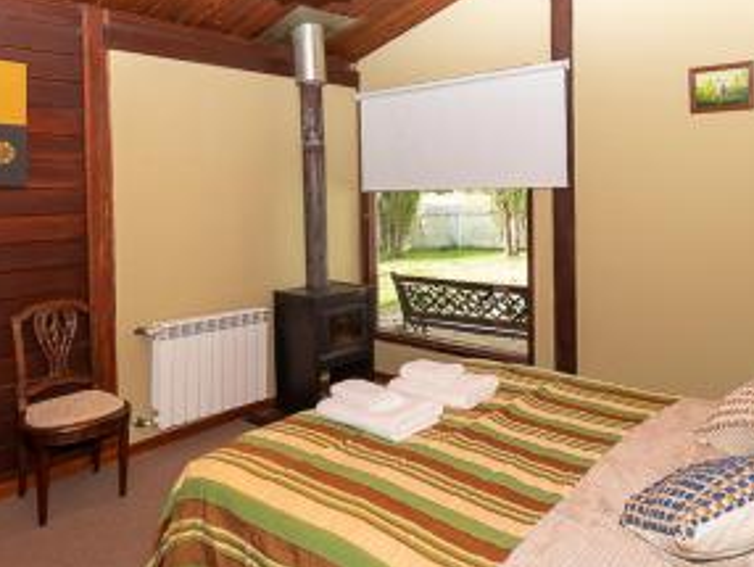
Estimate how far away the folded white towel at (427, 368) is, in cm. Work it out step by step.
Opposite edges: (398, 370), (465, 368)
Actual span ≈ 28.3 cm
Apparent span = √((465 - 398)² + (370 - 368)²) = 67 px
Focal length ≈ 660 px
Depth = focal length · actual span / apparent span = 660 · 28.3 / 67 = 278.8 cm
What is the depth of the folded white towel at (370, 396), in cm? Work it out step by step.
Opposite edges: (332, 385), (406, 405)
Actual span ≈ 28.6 cm
Apparent span = √((406 - 332)² + (405 - 385)²) = 77 px
Depth = focal length · actual span / apparent span = 660 · 28.6 / 77 = 245.1 cm
